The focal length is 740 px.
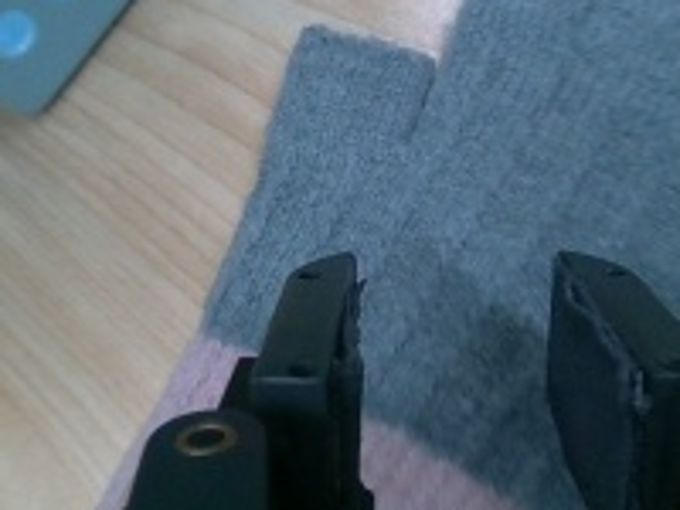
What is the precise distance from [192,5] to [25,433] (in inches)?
3.86

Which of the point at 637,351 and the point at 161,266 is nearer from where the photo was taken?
the point at 637,351

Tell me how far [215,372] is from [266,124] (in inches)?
2.05

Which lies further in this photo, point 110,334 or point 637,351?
point 110,334

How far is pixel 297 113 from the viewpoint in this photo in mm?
153

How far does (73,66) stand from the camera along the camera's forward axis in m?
0.167

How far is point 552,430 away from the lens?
0.111m

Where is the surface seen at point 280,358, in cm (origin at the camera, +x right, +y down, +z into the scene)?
(-0.6, 1.0, 7.4)

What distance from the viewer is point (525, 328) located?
0.397 ft

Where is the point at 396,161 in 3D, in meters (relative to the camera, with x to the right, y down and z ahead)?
(0.011, -0.018, 0.143)

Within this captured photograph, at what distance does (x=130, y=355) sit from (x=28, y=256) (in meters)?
0.034

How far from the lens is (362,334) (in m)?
0.134

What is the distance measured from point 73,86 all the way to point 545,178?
0.107m

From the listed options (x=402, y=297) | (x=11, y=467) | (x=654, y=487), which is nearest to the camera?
(x=654, y=487)

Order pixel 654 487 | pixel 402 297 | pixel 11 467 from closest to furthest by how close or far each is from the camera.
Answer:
1. pixel 654 487
2. pixel 402 297
3. pixel 11 467

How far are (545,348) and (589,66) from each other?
0.055 meters

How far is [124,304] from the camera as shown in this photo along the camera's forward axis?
0.511ft

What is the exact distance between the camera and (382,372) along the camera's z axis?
0.130 meters

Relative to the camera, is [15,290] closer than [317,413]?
No

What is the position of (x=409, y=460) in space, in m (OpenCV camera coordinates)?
(0.012, 0.035, 0.126)

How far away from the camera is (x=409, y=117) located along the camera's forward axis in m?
0.144

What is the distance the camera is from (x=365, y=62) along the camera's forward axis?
150mm

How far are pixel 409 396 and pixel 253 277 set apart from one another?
40 millimetres
